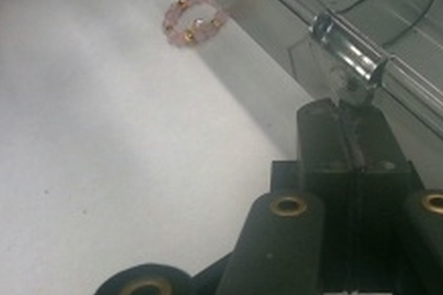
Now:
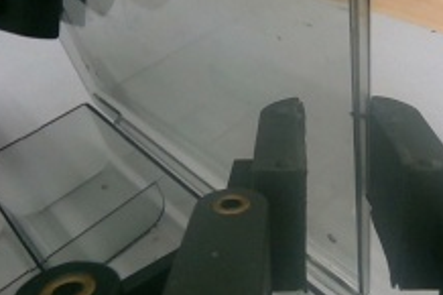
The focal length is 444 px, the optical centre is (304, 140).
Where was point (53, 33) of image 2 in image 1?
moved
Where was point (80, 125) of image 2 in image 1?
out of view
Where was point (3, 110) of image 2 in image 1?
out of view
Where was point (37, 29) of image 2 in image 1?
moved
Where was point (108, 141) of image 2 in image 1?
out of view
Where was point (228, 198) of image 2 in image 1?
on the gripper
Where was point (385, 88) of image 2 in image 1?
out of view
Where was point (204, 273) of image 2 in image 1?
on the gripper
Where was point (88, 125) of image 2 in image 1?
out of view
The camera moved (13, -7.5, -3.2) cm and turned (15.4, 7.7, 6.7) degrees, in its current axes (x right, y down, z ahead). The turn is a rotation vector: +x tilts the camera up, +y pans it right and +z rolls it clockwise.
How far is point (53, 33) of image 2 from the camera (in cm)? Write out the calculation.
Same point in image 1: it moved, so can't triangulate
Depth ≈ 18.9 cm
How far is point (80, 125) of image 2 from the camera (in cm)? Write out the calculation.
Same point in image 1: out of view, so can't triangulate
Depth ≈ 23.3 cm
